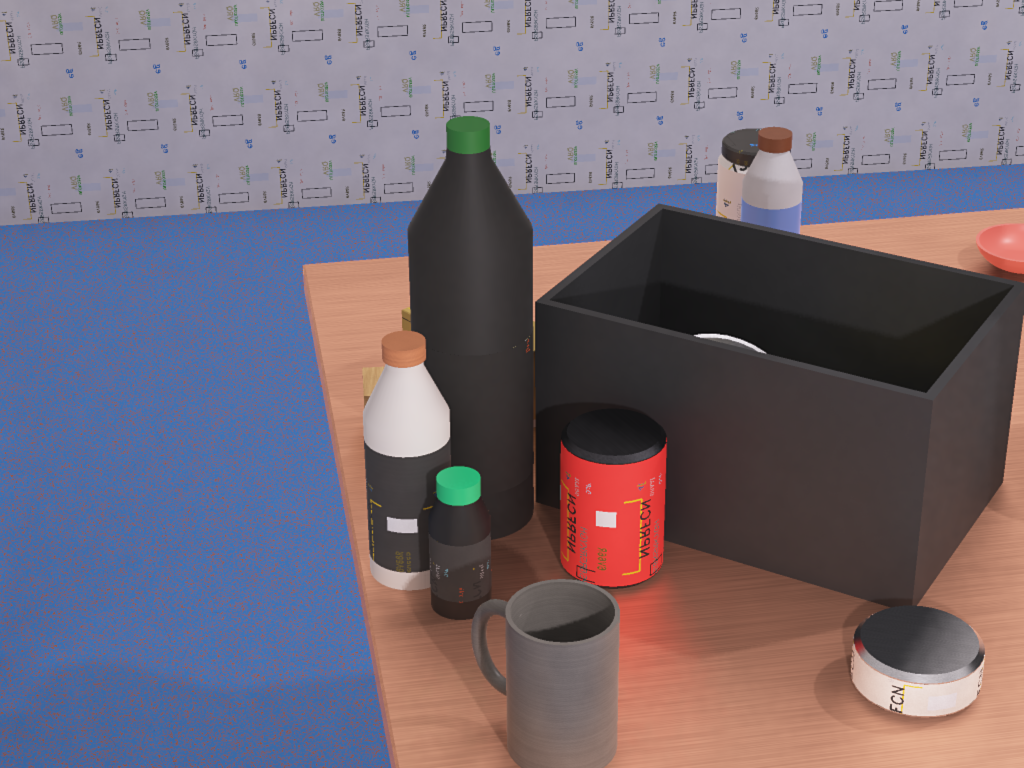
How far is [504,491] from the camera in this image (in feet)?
4.97

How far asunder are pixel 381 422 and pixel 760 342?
14.59 inches

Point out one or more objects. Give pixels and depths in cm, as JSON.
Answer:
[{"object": "can", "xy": [917, 661], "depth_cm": 133.6}, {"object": "bottle", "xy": [403, 462], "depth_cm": 142.2}]

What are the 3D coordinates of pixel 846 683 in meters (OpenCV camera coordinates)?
(0.222, 0.198, 1.374)

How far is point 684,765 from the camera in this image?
1.30 meters

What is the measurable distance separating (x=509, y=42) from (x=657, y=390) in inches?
97.69

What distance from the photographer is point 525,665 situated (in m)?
1.26

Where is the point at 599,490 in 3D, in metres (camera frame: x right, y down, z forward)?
(0.060, 0.073, 1.431)

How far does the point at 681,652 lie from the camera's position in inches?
55.35

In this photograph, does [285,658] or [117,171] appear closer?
[285,658]

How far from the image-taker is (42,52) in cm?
375.9

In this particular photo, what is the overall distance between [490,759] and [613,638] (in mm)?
121

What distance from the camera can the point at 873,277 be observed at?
156.7 cm

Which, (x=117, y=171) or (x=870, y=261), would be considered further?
(x=117, y=171)

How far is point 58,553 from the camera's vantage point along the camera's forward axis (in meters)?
2.92

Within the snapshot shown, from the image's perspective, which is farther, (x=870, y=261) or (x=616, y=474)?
(x=870, y=261)

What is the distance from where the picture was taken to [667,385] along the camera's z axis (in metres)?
1.47

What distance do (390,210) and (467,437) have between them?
2.50 meters
